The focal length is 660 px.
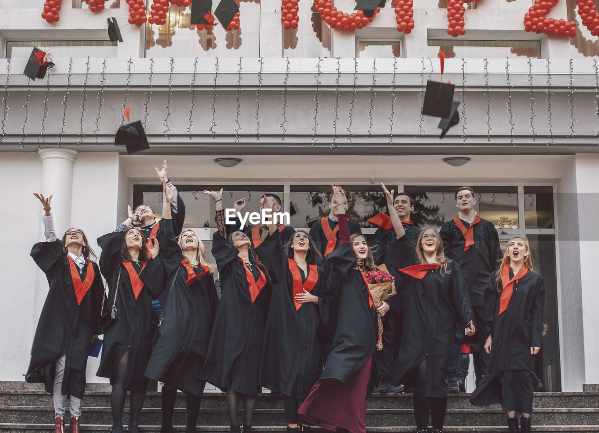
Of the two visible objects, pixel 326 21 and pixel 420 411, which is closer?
pixel 420 411

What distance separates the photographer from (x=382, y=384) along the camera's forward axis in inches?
242

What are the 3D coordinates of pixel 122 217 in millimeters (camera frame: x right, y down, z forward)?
(-2106, 14, 7883)

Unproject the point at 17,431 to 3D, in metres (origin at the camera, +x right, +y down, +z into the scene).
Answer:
(-2.38, 1.82, 5.57)

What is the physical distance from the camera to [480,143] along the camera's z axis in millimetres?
7535

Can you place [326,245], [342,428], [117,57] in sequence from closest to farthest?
[342,428] → [326,245] → [117,57]

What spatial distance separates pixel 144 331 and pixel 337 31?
424cm

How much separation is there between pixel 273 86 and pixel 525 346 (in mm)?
3859

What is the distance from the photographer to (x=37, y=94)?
24.7ft

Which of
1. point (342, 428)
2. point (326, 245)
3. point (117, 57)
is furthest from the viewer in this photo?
point (117, 57)

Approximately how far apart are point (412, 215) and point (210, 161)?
2721 mm

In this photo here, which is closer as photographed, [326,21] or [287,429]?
[287,429]

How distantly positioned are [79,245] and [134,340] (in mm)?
1014

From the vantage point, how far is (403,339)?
220 inches

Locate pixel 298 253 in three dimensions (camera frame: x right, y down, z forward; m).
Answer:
(-0.01, 0.32, 5.70)

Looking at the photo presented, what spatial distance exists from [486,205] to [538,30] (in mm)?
2300

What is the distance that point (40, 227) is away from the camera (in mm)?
7562

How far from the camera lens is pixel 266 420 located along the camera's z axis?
584 cm

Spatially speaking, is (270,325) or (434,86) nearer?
(270,325)

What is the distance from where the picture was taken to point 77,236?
5762mm

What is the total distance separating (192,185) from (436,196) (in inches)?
127

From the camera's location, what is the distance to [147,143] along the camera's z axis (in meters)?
6.58

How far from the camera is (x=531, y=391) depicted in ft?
17.3
